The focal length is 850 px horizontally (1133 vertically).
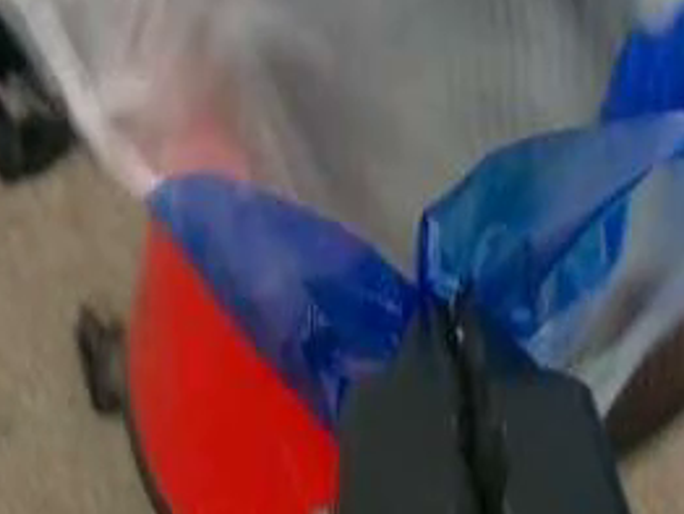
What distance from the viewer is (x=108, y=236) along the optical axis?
54.2 centimetres

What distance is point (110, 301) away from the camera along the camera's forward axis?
0.521 meters

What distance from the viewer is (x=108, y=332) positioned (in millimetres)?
506

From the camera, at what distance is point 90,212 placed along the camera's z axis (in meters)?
0.546

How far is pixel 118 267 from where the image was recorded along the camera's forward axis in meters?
0.533

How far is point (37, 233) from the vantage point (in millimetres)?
531
